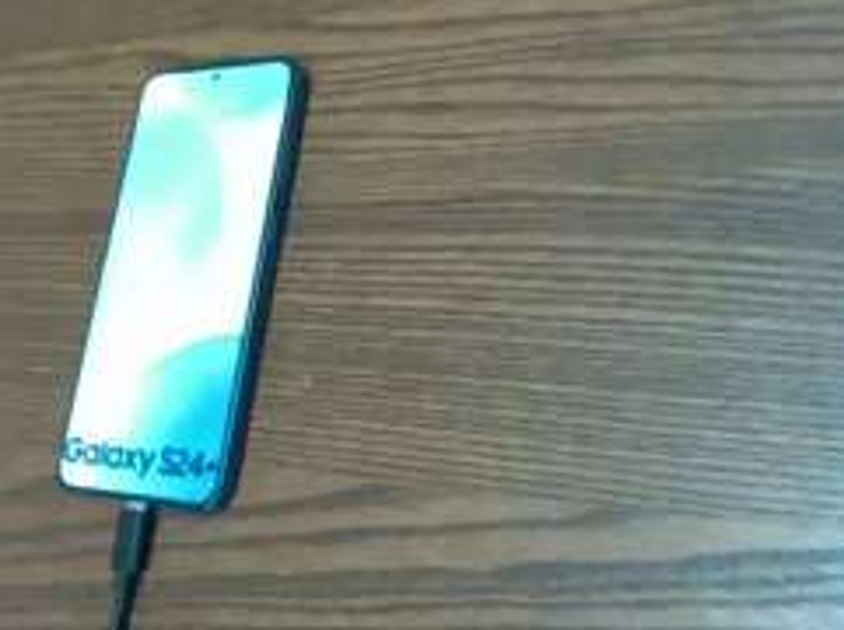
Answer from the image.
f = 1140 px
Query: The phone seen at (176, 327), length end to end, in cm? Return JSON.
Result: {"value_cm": 15.7}
